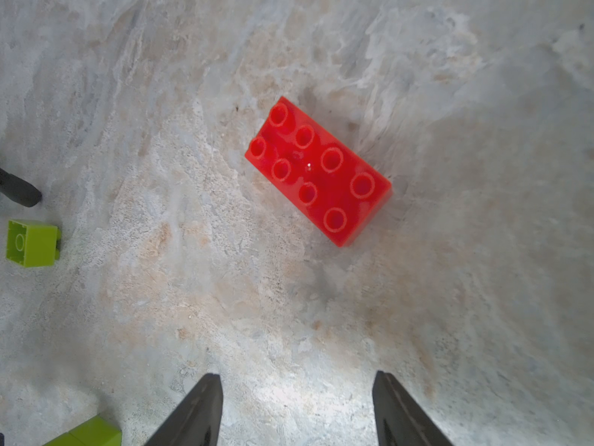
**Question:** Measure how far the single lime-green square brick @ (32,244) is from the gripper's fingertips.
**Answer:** 24.1cm

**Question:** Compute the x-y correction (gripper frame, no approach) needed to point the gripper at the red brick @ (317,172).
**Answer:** 0.8cm right, then 6.2cm up

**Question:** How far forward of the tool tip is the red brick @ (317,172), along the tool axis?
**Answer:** 4.8cm

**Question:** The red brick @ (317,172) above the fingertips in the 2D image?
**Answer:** yes

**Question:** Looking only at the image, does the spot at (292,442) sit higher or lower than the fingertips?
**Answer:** lower

